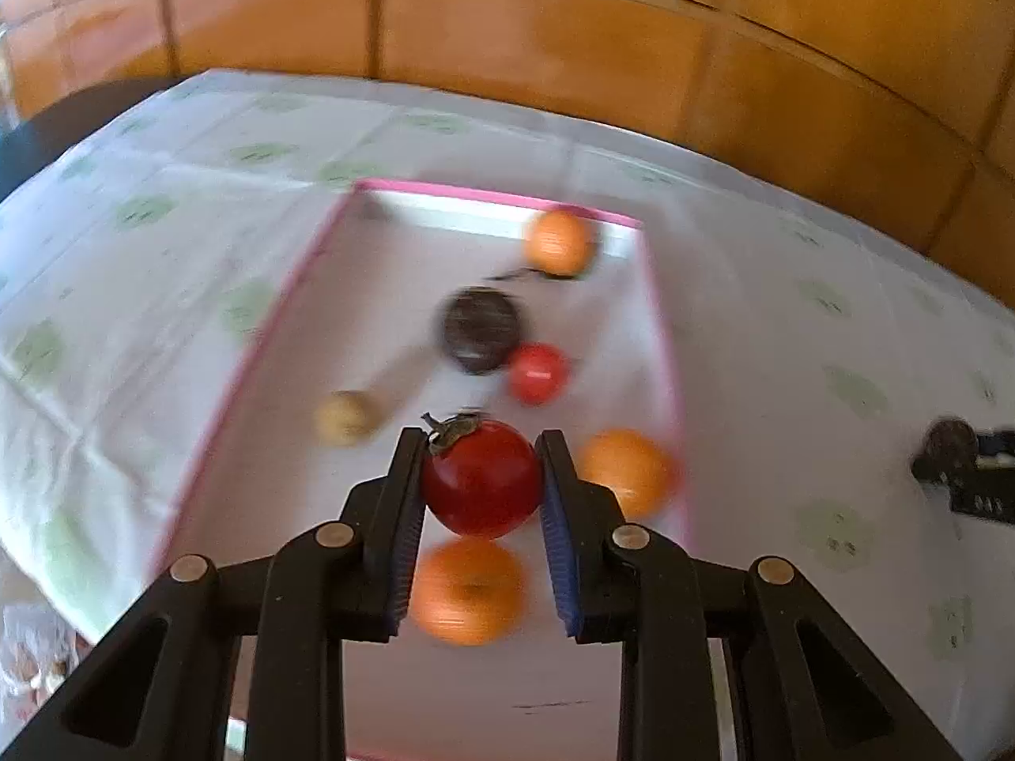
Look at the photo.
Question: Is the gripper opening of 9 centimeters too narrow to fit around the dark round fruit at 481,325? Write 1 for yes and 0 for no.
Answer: 0

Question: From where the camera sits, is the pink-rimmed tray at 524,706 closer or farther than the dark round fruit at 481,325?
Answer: closer

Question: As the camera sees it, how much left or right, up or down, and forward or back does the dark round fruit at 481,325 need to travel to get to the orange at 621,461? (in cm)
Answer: right by 5.4 centimeters; down by 5.2 centimeters; back by 5.2 centimeters

